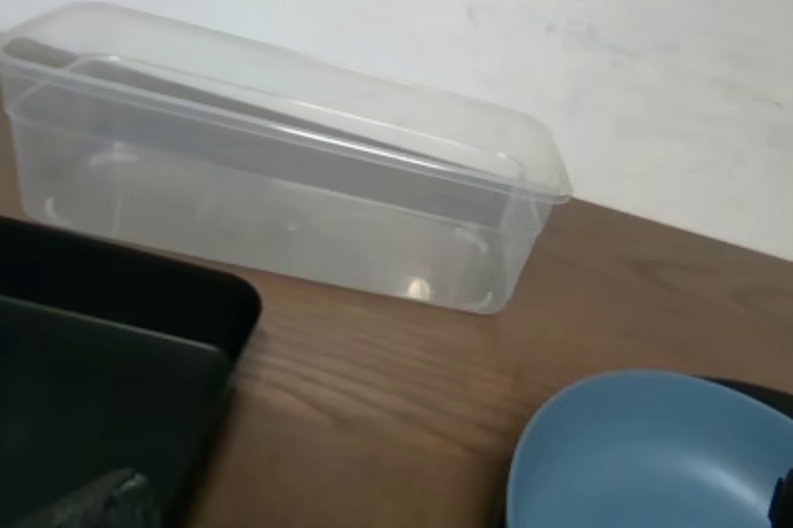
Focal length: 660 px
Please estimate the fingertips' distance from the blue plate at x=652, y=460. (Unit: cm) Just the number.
25.9
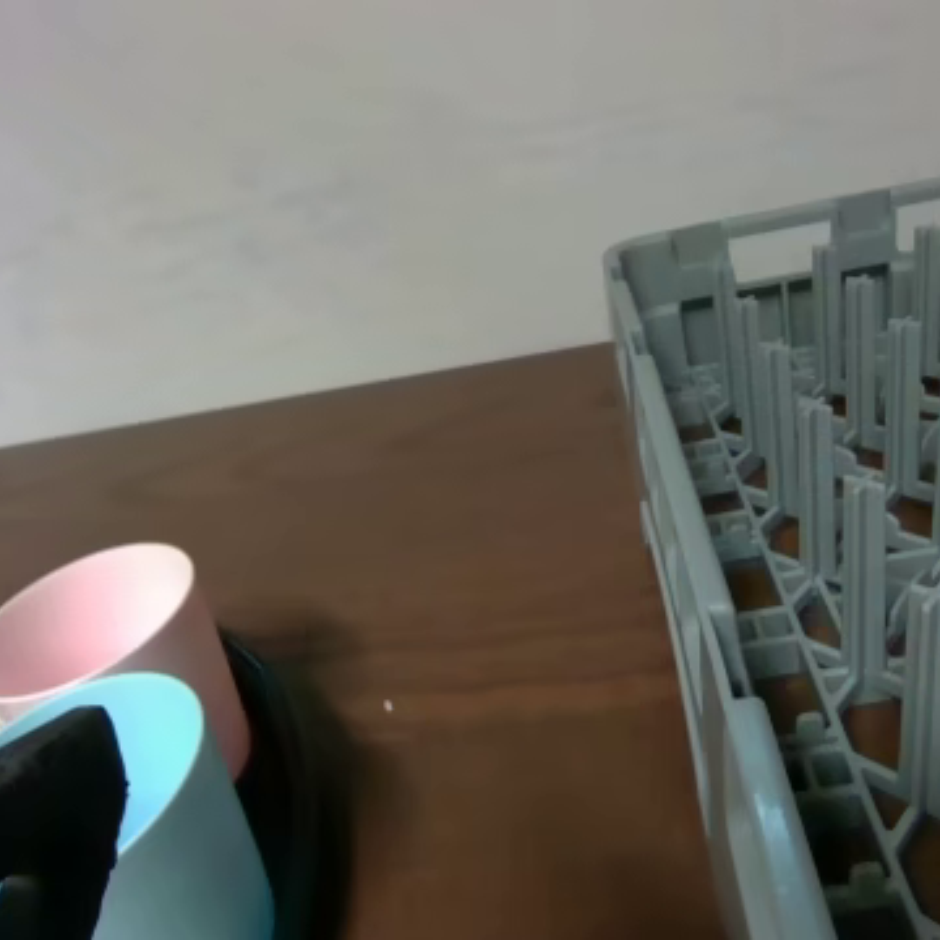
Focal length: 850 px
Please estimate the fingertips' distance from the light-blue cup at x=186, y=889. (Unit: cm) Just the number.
16.2
